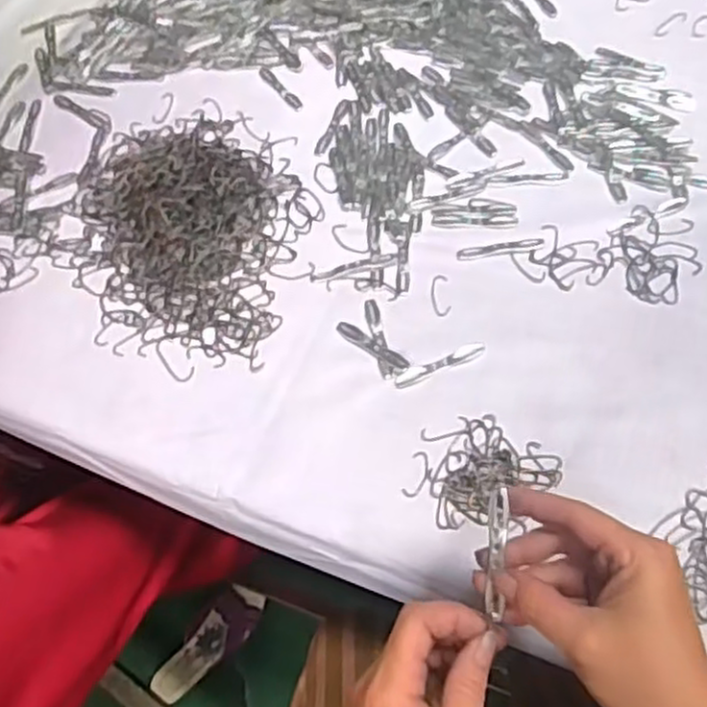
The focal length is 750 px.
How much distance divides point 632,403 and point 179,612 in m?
0.969

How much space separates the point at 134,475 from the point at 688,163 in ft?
1.639

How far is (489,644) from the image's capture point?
1.197 feet

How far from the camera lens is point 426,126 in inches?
26.20

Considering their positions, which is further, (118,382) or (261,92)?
(261,92)

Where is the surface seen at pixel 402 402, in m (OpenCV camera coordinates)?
(0.036, 0.035, 0.537)

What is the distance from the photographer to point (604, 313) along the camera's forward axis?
54.6 centimetres

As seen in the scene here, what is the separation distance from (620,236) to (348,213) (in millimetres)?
223

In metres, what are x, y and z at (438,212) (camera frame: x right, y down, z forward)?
(0.071, -0.116, 0.615)

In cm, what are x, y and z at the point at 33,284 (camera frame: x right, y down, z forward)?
(-25.8, -5.5, 64.6)

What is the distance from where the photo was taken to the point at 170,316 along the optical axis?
606mm

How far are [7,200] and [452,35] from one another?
42.9 cm

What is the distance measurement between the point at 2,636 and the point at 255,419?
0.875 feet

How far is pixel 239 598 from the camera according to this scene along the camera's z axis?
1.259m

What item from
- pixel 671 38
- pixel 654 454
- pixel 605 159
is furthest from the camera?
pixel 671 38

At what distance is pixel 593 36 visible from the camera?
692 millimetres

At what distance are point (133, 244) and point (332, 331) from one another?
0.193 m

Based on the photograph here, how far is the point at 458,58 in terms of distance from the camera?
27.68 inches

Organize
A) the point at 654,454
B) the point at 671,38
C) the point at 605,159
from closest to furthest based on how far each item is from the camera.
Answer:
the point at 654,454
the point at 605,159
the point at 671,38

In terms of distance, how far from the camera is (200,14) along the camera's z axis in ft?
2.547

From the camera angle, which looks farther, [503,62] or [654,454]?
[503,62]

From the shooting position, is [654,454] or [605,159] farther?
[605,159]

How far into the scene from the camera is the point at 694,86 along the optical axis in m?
0.644
